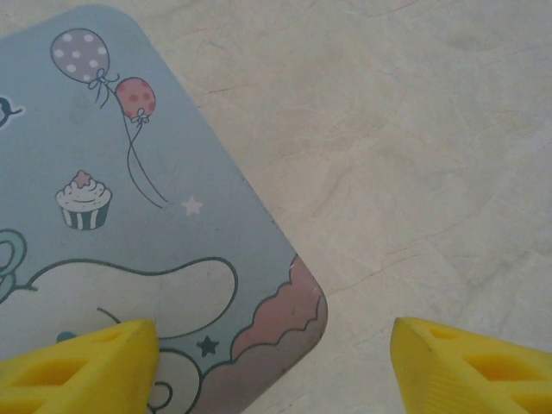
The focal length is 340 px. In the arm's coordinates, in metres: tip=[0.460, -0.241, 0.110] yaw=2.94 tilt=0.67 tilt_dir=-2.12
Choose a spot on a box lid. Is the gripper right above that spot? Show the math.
Box lid: at (129, 198)
Where the gripper would land: (265, 329)
Offset right in the picture ≈ -0.041 m
Offset up in the picture ≈ 0.039 m
Picture right, in the arm's axes = (cos(yaw), sin(yaw)) = (cos(2.94), sin(2.94)) = (-0.980, 0.200)
Picture up, in the arm's axes = (-sin(yaw), cos(yaw)) = (-0.200, -0.980)
Move = offset right * picture right + offset up * picture up = -0.041 * (-0.980, 0.200) + 0.039 * (-0.200, -0.980) = (0.032, -0.046) m
New position = tip + move = (0.460, -0.241) + (0.032, -0.046) = (0.492, -0.287) m
Length of the move = sqrt(0.032^2 + (-0.046)^2) = 0.056 m
Lined up (within 0.02 m)? 0.056 >= 0.02, so no
